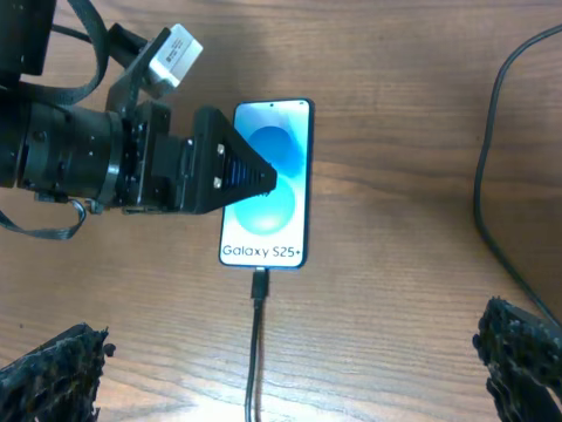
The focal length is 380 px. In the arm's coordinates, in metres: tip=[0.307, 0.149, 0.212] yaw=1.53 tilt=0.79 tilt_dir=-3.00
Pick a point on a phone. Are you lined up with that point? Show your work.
Phone: at (264, 222)
Where the gripper would land, going straight down: (327, 348)
Gap right in the picture ~ -0.049 m
Gap up in the picture ~ 0.103 m
Picture right, in the arm's axes = (cos(yaw), sin(yaw)) = (cos(1.53), sin(1.53)) = (0.041, 0.999)
Picture up, in the arm's axes = (-sin(yaw), cos(yaw)) = (-0.999, 0.041)
Move = gap right * picture right + gap up * picture up = -0.049 * (0.041, 0.999) + 0.103 * (-0.999, 0.041) = (-0.105, -0.045) m
New position = tip + move = (0.307, 0.149) + (-0.105, -0.045) = (0.202, 0.104) m
Distance to move = sqrt((-0.105)**2 + (-0.045)**2) = 0.114 m
Lined up (within 0.02 m)? 0.114 >= 0.02, so no
